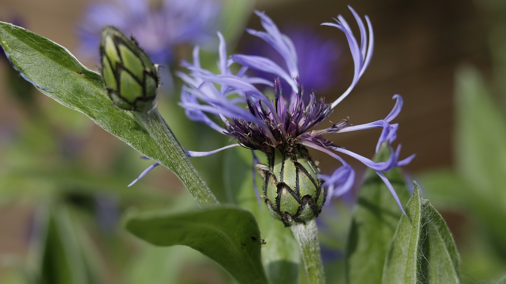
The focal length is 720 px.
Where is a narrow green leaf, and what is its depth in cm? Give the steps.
Position in the image: (373, 224)
Edge pixels: (358, 283), (387, 148)
Span in the image = √((387 − 358)² + (283 − 148)²) = 138 px
True span ≈ 3.4 cm
Depth = focal length × true span / span in the image = 720 × 3.4 / 138 = 17.7 cm
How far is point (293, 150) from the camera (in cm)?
15.4
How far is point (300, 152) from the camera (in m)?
0.154
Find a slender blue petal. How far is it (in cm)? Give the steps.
Position in the image: (355, 48)
Edge pixels: (345, 97), (356, 13)
Span in the image = √((356 − 345)² + (97 − 13)²) = 85 px
True span ≈ 1.9 cm
Depth = focal length × true span / span in the image = 720 × 1.9 / 85 = 16.1 cm
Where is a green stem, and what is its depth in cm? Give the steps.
Position in the image: (175, 157)
Edge pixels: (140, 112), (210, 204)
Span in the image = √((210 − 140)² + (204 − 112)²) = 116 px
True span ≈ 2.4 cm
Depth = focal length × true span / span in the image = 720 × 2.4 / 116 = 14.9 cm
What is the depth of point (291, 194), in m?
0.148
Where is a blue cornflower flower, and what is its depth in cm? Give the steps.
Position in the image: (287, 120)
Edge pixels: (194, 52), (403, 209)
Span in the image = √((403 − 194)² + (209 − 52)²) = 261 px
True span ≈ 5.7 cm
Depth = focal length × true span / span in the image = 720 × 5.7 / 261 = 15.7 cm
